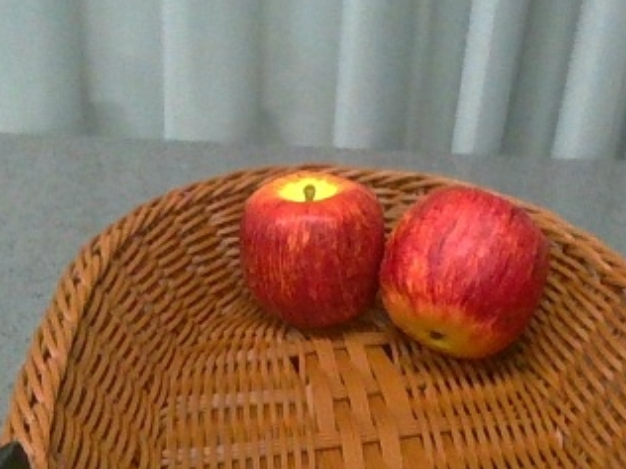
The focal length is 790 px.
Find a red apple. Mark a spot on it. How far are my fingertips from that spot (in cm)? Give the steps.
Where the fingertips would meet: pixel (348, 456), depth ≈ 10.2 cm
Red apple: pixel (312, 226), depth ≈ 33.9 cm
Ahead = object depth − fingertip depth = 33.9 − 10.2 = 23.7 cm
Right of the fingertips ≈ 0.5 cm
Down from the fingertips ≈ -4.8 cm
Straight-line distance = √(ahead² + right² + down²) = √(23.7² + 0.5² + (-4.8)²) = 24.2 cm
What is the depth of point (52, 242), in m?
0.483
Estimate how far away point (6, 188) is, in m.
0.556
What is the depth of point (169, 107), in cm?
64.0
